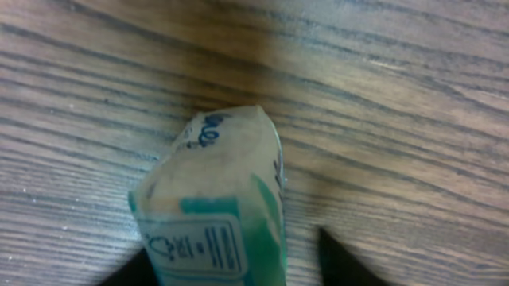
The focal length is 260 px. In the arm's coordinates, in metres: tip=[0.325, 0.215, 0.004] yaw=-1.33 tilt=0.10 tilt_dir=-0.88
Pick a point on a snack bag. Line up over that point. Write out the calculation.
Snack bag: at (205, 202)
Where the gripper would land: (249, 219)
Gap right in the image: about -0.013 m
Gap up in the image: about 0.034 m
Image right, in the arm's axes = (cos(yaw), sin(yaw)) = (cos(-1.33), sin(-1.33)) = (0.238, -0.971)
Image up, in the arm's axes = (-sin(yaw), cos(yaw)) = (0.971, 0.238)
Move = gap right * image right + gap up * image up = -0.013 * (0.238, -0.971) + 0.034 * (0.971, 0.238) = (0.030, 0.021) m
Target = tip + move = (0.325, 0.215) + (0.030, 0.021) = (0.355, 0.236) m
Length of the move = sqrt(0.030^2 + 0.021^2) = 0.037 m
Lined up before the move (within 0.02 m)? 0.037 >= 0.02, so no
